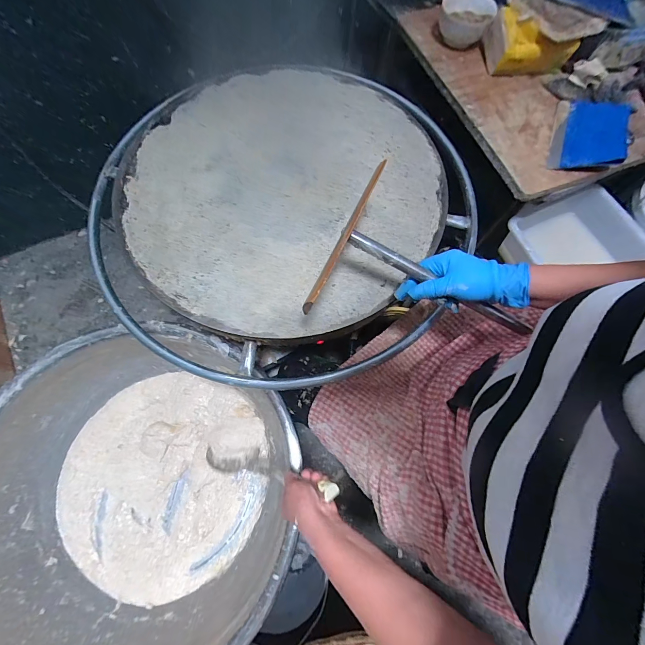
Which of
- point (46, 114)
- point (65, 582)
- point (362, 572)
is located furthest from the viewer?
point (46, 114)

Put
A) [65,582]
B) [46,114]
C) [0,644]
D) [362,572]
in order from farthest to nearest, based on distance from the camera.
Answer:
1. [46,114]
2. [65,582]
3. [0,644]
4. [362,572]

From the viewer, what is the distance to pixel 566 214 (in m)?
0.799

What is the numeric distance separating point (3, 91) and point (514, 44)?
1.177 metres

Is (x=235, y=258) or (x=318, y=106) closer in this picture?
(x=235, y=258)

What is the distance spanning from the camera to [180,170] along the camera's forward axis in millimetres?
563

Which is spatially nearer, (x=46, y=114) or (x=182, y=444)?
(x=182, y=444)

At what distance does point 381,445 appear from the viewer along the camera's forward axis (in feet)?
1.554

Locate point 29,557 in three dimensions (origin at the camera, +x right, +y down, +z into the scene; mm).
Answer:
(-556, 447, 590)

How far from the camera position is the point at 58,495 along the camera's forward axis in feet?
2.193

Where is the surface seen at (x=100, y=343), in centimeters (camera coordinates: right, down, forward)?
(-44.7, 4.2, 62.6)

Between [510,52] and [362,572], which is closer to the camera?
[362,572]

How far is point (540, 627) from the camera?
0.571 feet

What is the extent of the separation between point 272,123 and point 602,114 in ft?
2.151

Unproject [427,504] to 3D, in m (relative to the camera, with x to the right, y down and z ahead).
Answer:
(0.139, 0.240, 0.410)

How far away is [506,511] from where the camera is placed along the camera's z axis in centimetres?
22.2

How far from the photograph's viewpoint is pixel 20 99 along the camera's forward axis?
0.796 m

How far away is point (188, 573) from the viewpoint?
63.1 centimetres

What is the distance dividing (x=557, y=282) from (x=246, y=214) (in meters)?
0.461

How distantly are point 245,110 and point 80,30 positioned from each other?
0.511m

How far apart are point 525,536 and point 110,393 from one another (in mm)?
824

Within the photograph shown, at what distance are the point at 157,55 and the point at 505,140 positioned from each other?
36.36 inches

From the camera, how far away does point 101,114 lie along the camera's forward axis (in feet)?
2.967
